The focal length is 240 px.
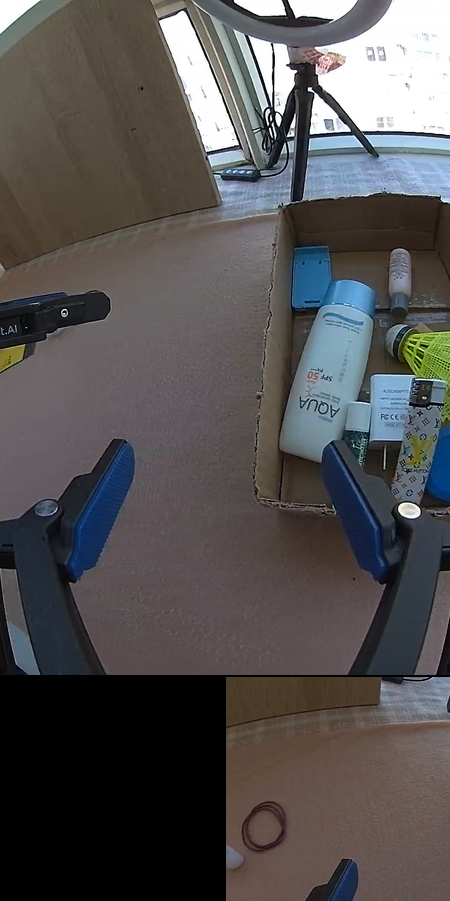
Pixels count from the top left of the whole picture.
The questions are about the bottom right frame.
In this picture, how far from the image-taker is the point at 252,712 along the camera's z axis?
0.340 meters

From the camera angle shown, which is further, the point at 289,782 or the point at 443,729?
the point at 443,729

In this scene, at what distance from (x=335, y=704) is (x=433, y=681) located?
0.194m

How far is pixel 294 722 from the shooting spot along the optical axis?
341mm

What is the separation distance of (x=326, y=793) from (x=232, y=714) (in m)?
0.206

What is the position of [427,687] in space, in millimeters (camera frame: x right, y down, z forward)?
(147, -182, 378)

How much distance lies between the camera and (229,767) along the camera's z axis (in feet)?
1.001

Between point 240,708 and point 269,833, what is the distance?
7.91 inches

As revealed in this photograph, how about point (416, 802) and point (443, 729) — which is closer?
point (416, 802)

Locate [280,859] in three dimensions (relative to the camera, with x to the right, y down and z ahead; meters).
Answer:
(-0.060, 0.068, 0.230)

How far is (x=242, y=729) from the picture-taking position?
0.345 metres

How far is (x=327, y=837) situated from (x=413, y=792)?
4.20 inches

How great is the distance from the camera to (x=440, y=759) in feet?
0.924

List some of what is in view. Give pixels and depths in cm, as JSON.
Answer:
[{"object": "small white cap", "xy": [229, 857], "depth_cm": 21.1}]

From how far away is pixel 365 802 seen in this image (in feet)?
0.842

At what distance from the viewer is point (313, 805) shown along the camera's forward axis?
0.261 meters

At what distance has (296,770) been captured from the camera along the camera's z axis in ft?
0.949

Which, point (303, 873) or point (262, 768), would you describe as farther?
point (262, 768)
